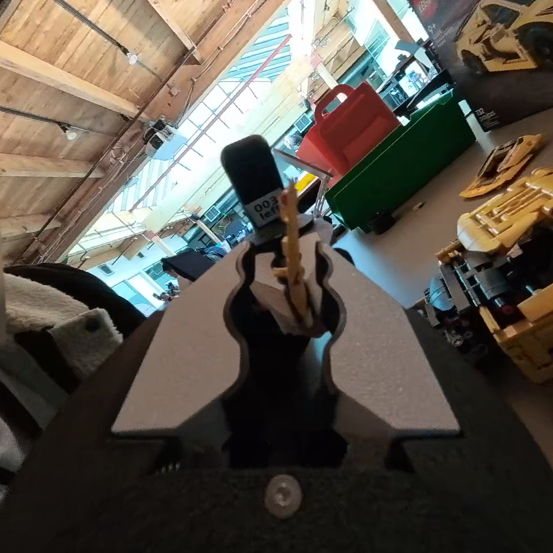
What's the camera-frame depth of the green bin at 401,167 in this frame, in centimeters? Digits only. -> 58.7
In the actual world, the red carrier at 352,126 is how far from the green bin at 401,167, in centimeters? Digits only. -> 61.8
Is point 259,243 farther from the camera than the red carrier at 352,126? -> No.
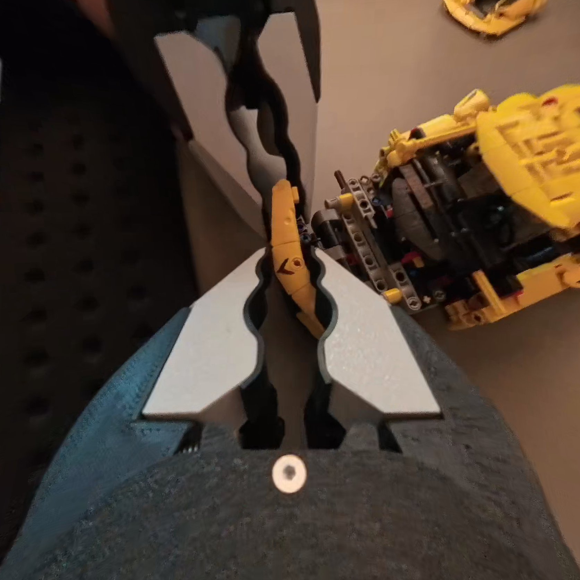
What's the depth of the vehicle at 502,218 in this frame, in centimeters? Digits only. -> 14.7
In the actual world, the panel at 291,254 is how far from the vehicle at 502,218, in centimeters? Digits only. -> 11.5
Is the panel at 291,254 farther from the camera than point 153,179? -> No.
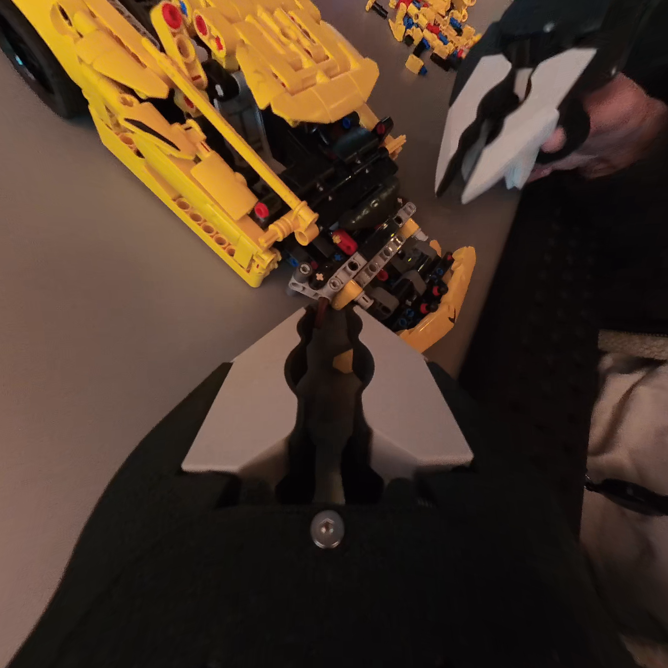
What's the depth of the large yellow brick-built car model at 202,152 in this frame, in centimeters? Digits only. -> 11.0
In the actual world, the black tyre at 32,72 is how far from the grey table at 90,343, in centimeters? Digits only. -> 12.7
